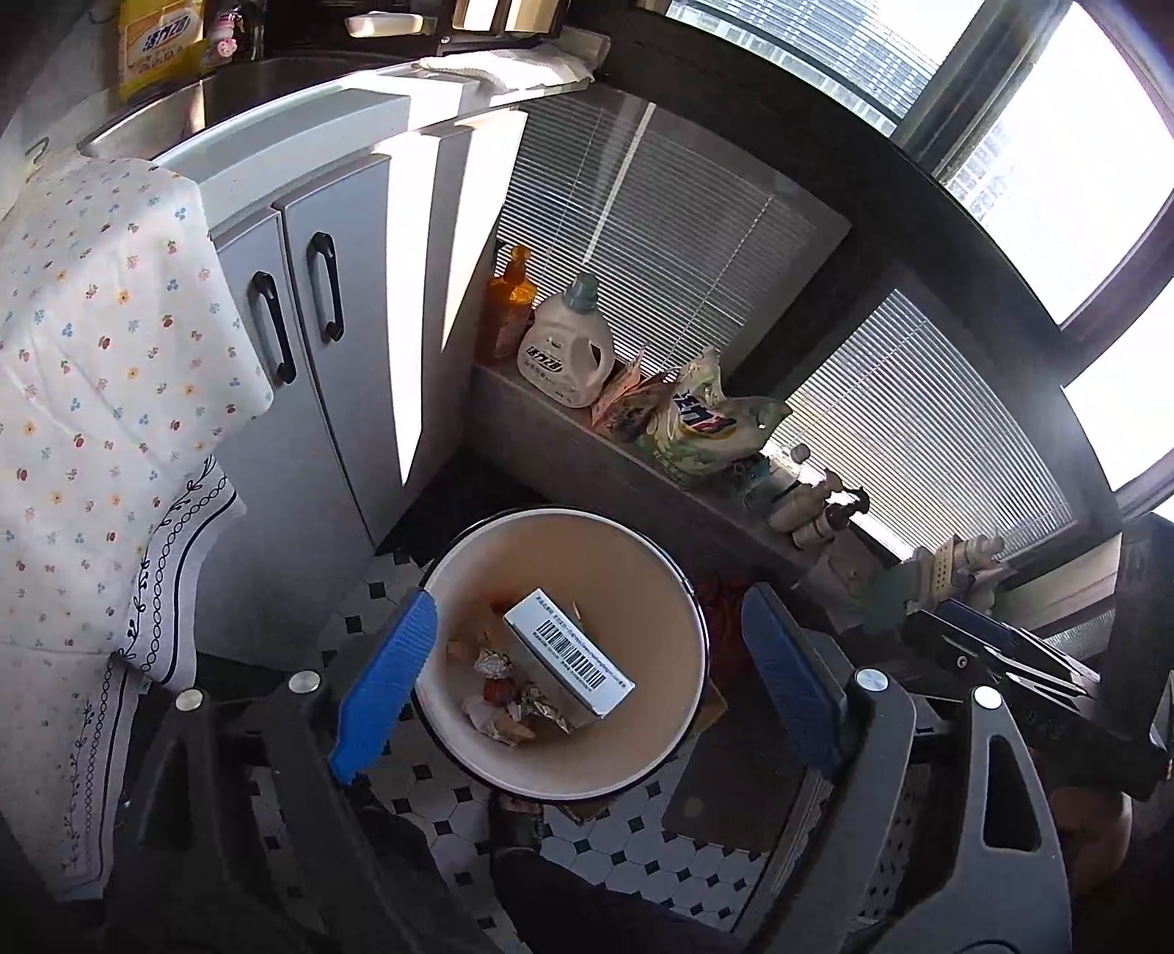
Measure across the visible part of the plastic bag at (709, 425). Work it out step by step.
True size ≈ 16.2 cm
Opposite edges: (671, 397), (748, 455)
Apparent size = √((748 − 671)² + (455 − 397)²) = 96 px
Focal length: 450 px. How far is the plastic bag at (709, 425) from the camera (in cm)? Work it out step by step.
Depth = focal length × true size ÷ apparent size = 450 × 16.2 ÷ 96 = 75.9 cm
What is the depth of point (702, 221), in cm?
57.3
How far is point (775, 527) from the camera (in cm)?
84.5
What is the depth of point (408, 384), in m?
0.612
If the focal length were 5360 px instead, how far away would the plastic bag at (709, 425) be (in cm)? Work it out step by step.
Depth = focal length × true size ÷ apparent size = 5360 × 16.2 ÷ 96 = 904.5 cm
